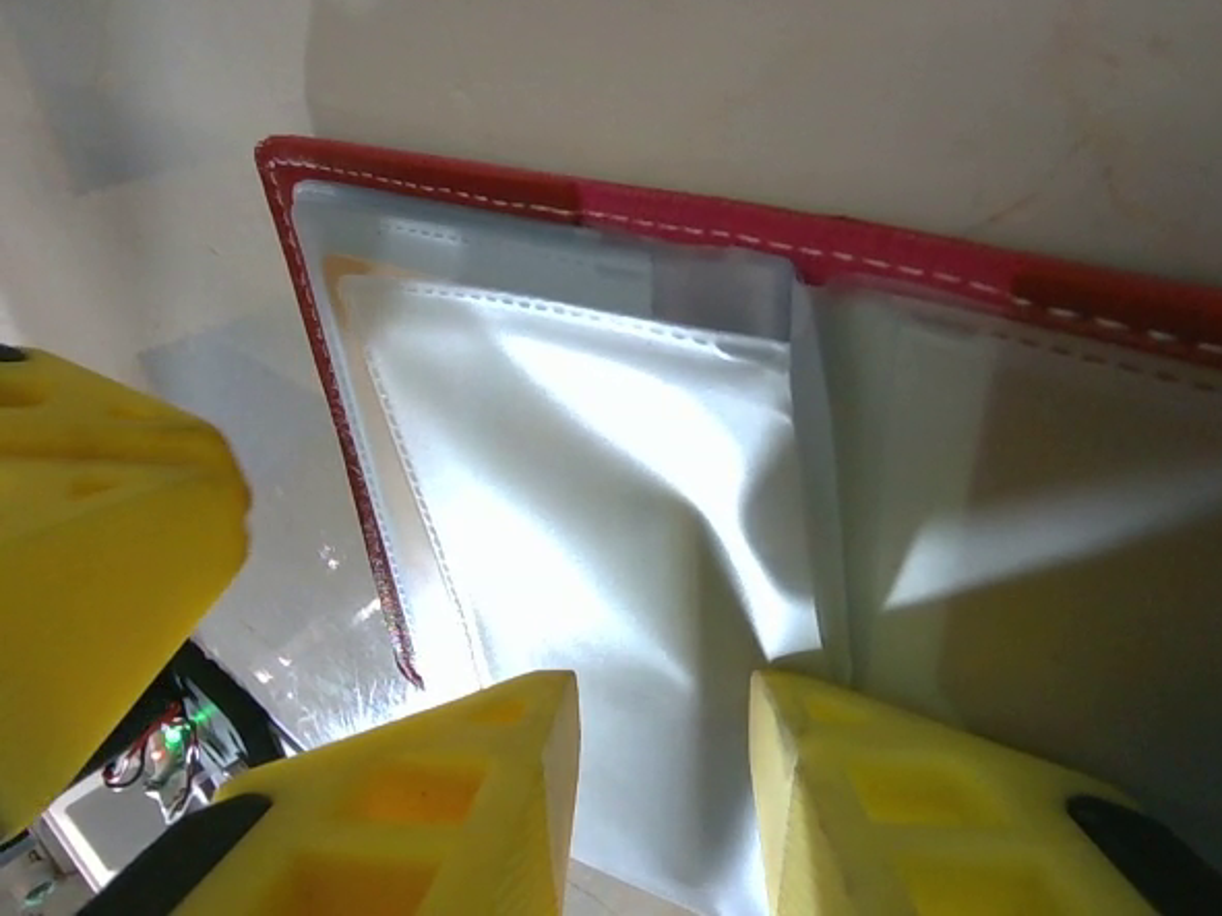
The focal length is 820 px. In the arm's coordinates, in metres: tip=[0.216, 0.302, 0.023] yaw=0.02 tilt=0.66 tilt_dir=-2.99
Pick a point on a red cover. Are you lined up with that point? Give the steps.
Red cover: at (1214, 327)
Spot straight below the gripper: (700, 678)
Offset right in the picture ≈ 0.036 m
Offset up in the picture ≈ 0.055 m
Picture right, in the arm's axes = (cos(yaw), sin(yaw)) = (cos(0.02), sin(0.02)) = (1.000, 0.020)
Picture up, in the arm's axes = (-sin(yaw), cos(yaw)) = (-0.020, 1.000)
Move = offset right · picture right + offset up · picture up = 0.036 · (1.000, 0.020) + 0.055 · (-0.020, 1.000) = (0.035, 0.056) m
Goal = tip + move = (0.216, 0.302) + (0.035, 0.056) = (0.251, 0.358) m
Length of the move = √(0.035² + 0.056²) = 0.066 m
Lined up (within 0.02 m)? 0.066 ≥ 0.02, so no
